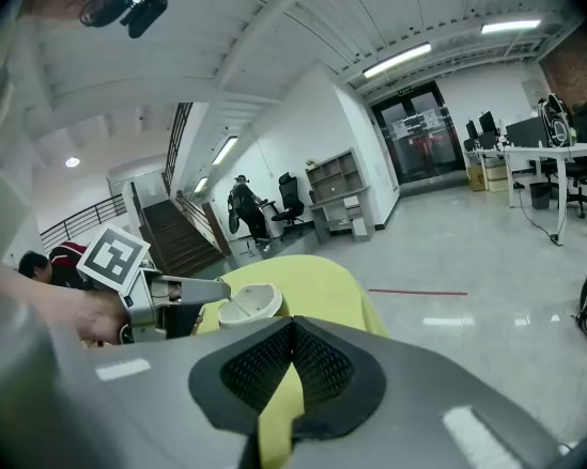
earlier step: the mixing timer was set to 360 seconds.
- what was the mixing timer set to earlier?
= it was set to 360 seconds.
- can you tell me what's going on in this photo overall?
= it's a big white office or lab space seen from a gripper camera, with a round table under a yellow cloth and a white bowl on it. another gripper with a black and white marker on it is reaching toward the bowl from the left. there's a staircase, some desks and chairs, and a person in dark clothes standing further back.
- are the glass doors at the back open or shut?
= they look shut.
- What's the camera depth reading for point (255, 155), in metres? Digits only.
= 3.39
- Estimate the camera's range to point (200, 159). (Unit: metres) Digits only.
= 3.43
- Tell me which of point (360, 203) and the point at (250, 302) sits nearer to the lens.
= point at (250, 302)
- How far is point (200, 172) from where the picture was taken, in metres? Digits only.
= 4.25
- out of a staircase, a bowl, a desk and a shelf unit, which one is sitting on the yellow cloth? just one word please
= bowl
